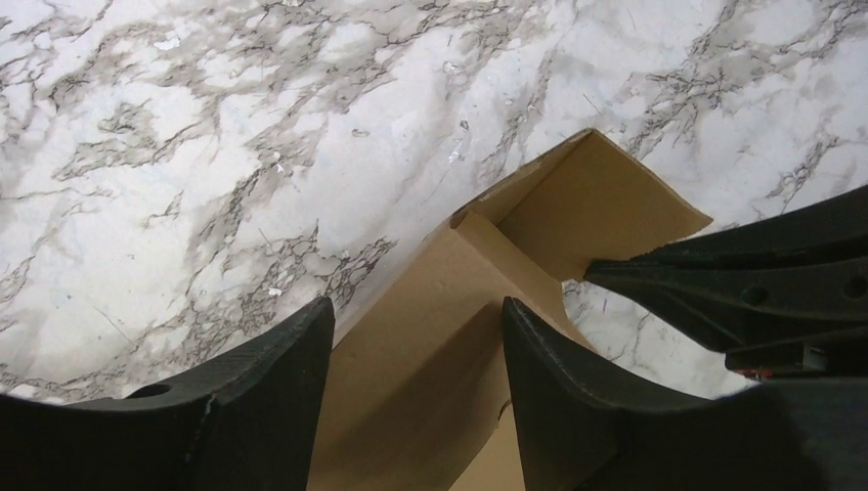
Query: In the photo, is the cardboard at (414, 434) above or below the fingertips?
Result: below
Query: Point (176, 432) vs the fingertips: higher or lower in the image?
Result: lower
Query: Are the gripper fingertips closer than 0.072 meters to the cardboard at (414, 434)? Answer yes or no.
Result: yes
